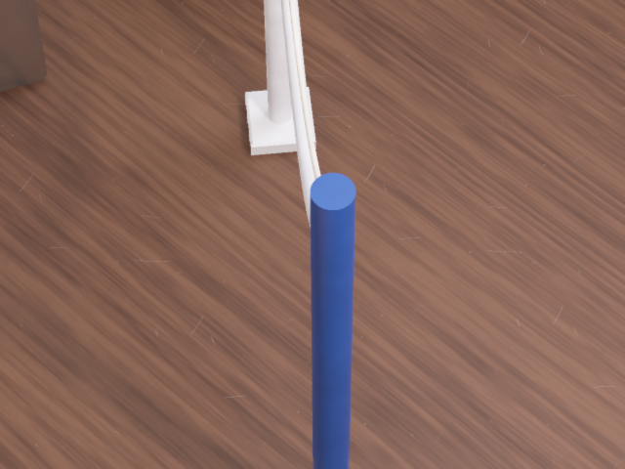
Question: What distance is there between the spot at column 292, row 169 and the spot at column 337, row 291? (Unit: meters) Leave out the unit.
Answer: 0.50

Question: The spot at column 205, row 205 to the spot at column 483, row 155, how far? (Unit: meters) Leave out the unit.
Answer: 0.23

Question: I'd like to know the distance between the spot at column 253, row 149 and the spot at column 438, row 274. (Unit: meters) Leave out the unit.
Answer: 0.19

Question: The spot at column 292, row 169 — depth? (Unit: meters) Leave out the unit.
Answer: 1.56

